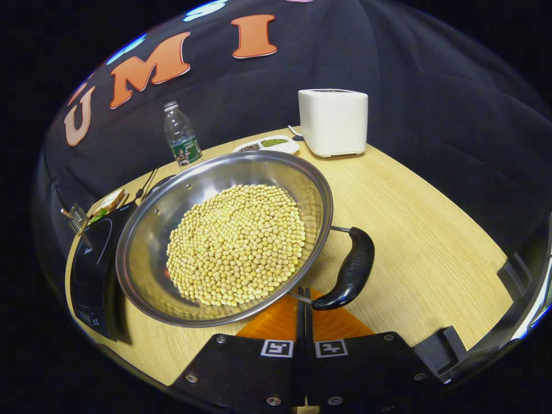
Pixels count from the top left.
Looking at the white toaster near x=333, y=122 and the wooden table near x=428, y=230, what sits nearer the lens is the wooden table.
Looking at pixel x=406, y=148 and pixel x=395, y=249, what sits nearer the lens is pixel x=395, y=249.
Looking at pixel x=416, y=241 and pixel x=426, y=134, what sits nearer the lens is pixel x=416, y=241.
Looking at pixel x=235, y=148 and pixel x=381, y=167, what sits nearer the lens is pixel x=381, y=167.
